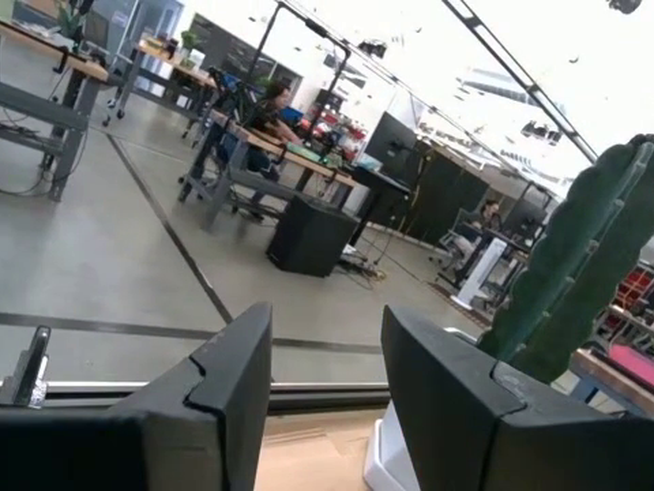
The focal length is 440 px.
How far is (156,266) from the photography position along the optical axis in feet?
8.304

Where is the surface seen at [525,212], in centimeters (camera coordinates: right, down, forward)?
(188.8, -31.8, 436.3)

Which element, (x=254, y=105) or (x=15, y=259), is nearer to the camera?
(x=15, y=259)

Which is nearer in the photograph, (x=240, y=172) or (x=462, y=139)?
(x=240, y=172)

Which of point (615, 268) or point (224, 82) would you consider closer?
point (615, 268)

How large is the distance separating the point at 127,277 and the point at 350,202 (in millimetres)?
2329

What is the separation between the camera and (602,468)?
0.146ft

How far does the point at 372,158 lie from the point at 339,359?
7.092ft

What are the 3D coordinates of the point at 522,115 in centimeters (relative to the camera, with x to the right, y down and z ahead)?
(182.3, -122.0, 427.3)

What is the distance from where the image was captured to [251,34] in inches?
159.05

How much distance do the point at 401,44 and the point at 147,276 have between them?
10.607ft

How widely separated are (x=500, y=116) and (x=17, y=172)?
4.080 meters

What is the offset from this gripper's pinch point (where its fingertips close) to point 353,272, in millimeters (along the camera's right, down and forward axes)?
(238, 232, 4094)

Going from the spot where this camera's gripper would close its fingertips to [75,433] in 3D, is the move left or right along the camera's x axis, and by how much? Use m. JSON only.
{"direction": "left", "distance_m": 0.022}

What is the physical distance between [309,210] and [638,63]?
9.028ft

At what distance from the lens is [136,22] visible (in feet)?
12.682

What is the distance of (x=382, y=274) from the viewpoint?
4.494 meters

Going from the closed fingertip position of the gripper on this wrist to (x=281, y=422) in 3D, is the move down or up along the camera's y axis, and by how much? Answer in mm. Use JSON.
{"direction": "down", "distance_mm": 144}

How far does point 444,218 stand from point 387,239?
0.639 metres

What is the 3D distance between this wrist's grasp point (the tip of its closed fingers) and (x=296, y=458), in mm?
308

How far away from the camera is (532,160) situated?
4332mm

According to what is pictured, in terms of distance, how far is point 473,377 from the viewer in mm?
71

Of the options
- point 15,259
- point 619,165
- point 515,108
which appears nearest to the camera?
point 619,165

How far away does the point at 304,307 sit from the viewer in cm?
296.7

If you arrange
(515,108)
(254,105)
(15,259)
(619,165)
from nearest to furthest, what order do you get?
(619,165) → (15,259) → (254,105) → (515,108)

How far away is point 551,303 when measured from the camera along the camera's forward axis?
0.351 meters

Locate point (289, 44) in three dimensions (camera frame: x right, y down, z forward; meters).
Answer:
(-0.359, -1.881, 4.119)
